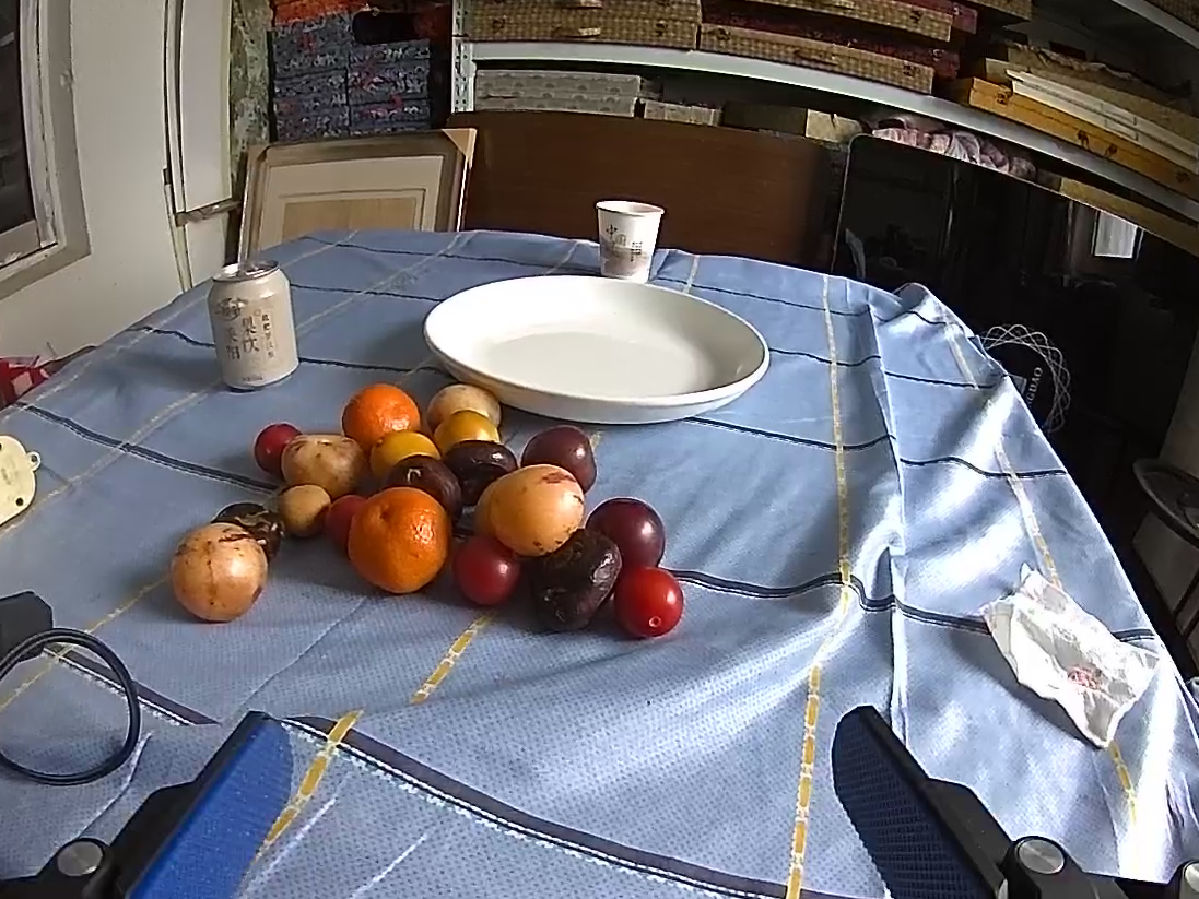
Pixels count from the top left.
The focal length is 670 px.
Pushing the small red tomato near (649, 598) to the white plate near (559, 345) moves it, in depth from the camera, farther
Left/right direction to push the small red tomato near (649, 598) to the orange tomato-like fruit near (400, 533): left.
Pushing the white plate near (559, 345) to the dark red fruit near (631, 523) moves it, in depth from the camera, closer
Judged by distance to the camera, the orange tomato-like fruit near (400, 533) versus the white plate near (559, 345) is closer.
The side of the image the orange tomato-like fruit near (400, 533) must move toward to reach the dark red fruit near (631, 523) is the right.
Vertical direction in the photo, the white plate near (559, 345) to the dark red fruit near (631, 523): down.
